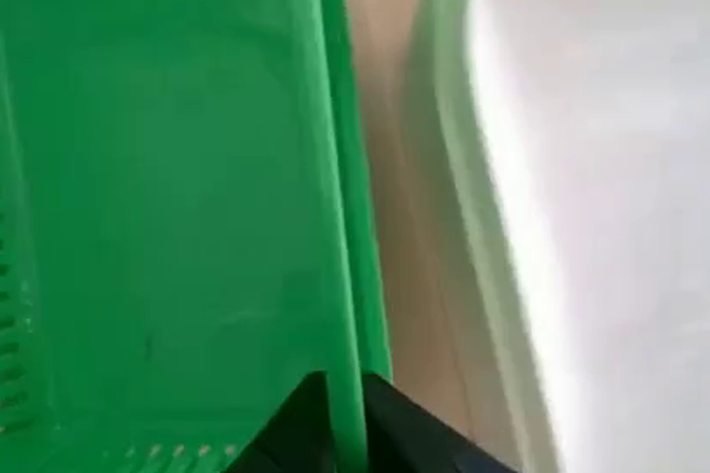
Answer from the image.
To line the gripper up with the white basket near [629, 231], it needs to move 4 in right.
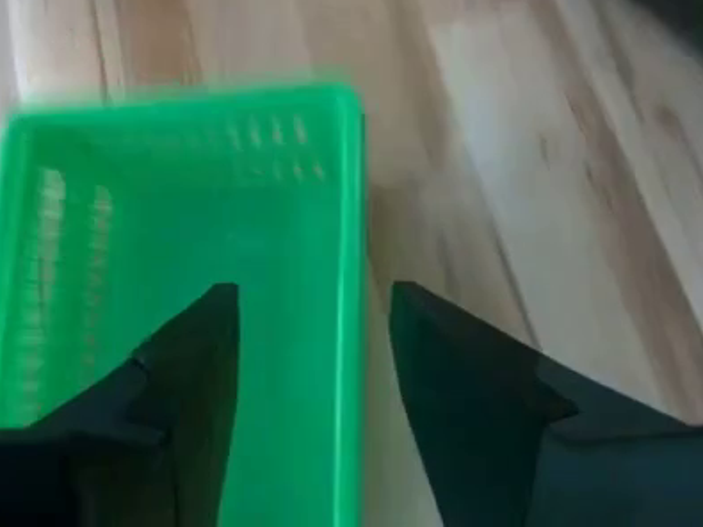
To line the gripper up with the green basket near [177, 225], it needs to move 2 in left.
